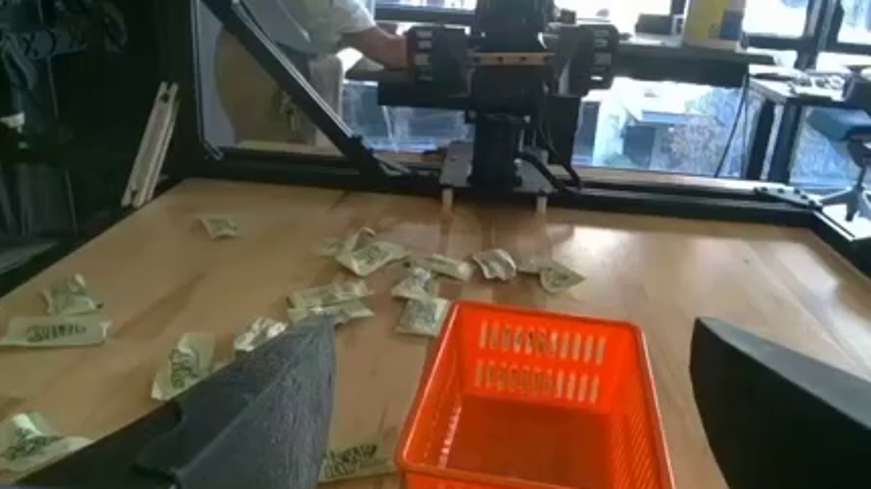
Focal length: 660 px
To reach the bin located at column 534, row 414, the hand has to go right.
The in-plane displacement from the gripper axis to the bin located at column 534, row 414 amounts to 1 in right and 7 in down.
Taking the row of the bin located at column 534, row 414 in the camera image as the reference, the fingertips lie above it.
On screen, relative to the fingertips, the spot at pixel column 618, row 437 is lower.
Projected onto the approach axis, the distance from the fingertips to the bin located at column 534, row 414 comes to 9 in.
